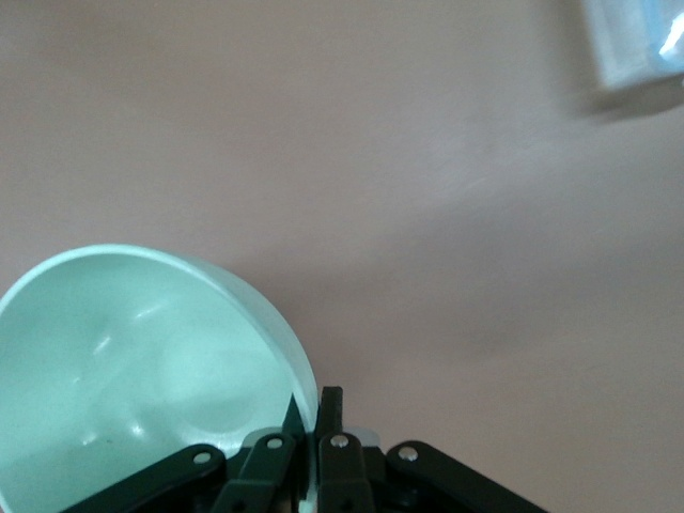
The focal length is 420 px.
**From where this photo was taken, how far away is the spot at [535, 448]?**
385 mm.

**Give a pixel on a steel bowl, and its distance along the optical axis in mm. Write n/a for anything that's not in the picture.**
n/a

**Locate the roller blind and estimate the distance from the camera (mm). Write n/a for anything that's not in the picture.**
n/a

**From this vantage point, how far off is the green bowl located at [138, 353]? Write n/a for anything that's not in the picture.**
190 mm.

